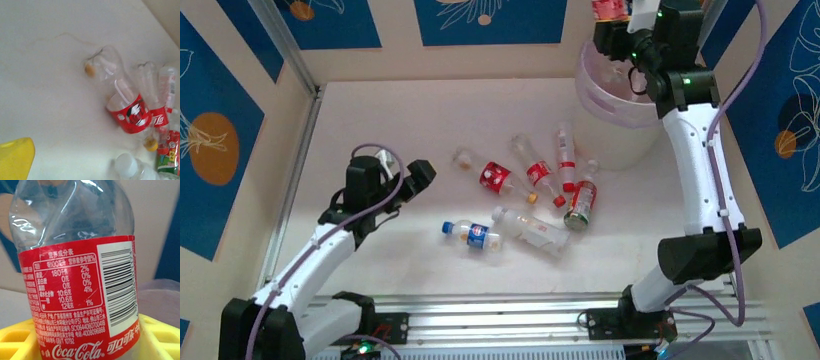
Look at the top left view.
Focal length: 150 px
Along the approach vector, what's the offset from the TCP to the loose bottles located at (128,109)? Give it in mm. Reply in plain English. Counting only the direction the gripper points, the loose bottles located at (128,109) is ahead of the jaw tips by 150 millimetres.
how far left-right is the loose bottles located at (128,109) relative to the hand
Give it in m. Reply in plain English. To be in line with the loose bottles located at (128,109), the fingertips should slide 0.040 metres to the right.
